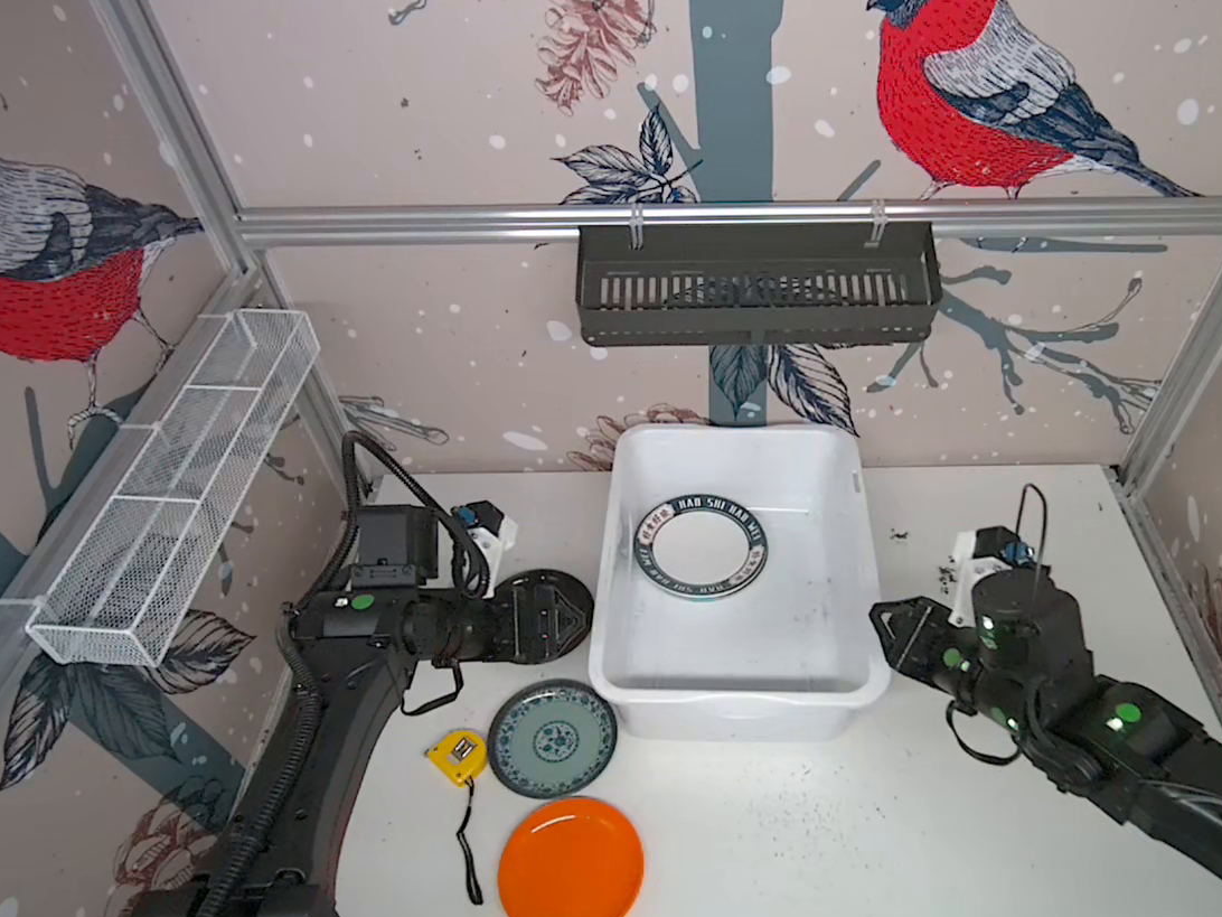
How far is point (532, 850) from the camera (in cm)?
86.5
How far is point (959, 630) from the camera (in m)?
0.673
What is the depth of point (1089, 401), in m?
1.178
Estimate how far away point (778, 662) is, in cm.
102.3
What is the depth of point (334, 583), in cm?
63.1
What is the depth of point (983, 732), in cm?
95.8
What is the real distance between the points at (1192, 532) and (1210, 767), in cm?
73.4
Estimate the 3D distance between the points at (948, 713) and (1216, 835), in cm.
21.5
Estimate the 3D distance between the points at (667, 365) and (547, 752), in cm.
54.3
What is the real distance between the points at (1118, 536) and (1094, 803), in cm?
72.5
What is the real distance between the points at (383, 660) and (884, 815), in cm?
58.4
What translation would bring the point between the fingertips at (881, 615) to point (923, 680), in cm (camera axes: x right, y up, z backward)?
1.6, -4.7, 9.1
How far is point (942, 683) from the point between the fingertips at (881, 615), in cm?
11.0
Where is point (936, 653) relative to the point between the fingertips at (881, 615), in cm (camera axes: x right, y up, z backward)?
2.2, -2.3, 10.6
